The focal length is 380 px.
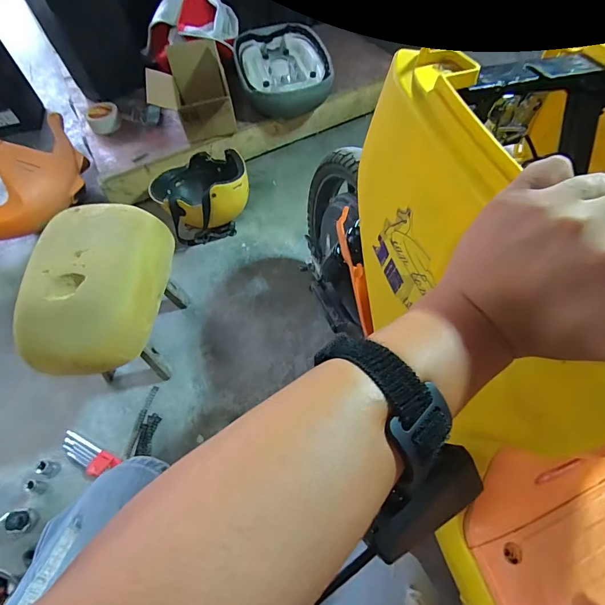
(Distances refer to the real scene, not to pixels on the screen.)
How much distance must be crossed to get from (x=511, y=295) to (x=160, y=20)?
4.643ft

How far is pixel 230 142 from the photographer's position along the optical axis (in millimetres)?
1145

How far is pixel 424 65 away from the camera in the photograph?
0.31 m

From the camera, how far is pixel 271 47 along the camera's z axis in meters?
1.23

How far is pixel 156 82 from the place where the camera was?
1.04m

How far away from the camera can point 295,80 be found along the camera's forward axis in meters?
1.10

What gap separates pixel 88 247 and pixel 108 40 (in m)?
0.84

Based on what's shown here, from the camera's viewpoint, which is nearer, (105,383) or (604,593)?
(604,593)

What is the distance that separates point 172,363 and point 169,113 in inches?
32.52

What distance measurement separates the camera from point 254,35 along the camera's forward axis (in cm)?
123.5

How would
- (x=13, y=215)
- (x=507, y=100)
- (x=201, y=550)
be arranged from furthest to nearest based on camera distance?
(x=13, y=215), (x=507, y=100), (x=201, y=550)

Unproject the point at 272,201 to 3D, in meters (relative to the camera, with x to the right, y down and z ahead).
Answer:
(-0.090, -0.305, 1.135)

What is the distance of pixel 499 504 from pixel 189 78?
127.8cm

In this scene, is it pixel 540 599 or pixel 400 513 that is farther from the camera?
pixel 540 599

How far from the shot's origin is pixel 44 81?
5.199ft

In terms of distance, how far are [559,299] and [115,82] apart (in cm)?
144.1

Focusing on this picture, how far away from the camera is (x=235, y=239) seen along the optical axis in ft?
3.45

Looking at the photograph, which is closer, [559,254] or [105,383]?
[559,254]

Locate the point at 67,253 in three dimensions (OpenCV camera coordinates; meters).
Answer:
(-0.418, -0.087, 0.671)

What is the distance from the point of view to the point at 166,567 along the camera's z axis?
110mm

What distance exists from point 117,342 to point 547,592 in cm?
66.6

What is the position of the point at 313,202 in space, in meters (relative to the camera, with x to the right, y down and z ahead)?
(0.024, -0.217, 0.816)

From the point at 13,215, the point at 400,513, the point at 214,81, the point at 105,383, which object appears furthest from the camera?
the point at 214,81
